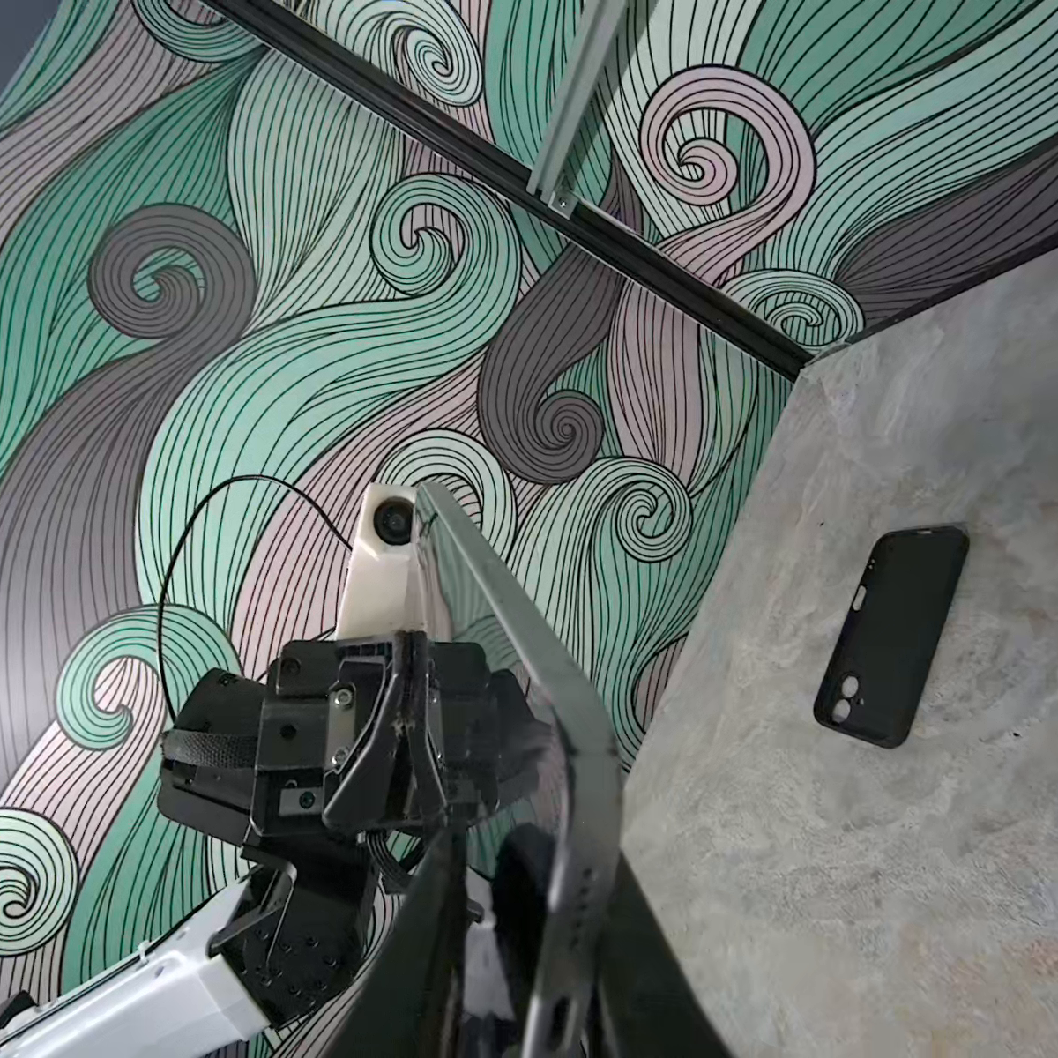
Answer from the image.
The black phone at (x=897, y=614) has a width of 71 millimetres.
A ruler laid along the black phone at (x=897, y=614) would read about 152 millimetres.
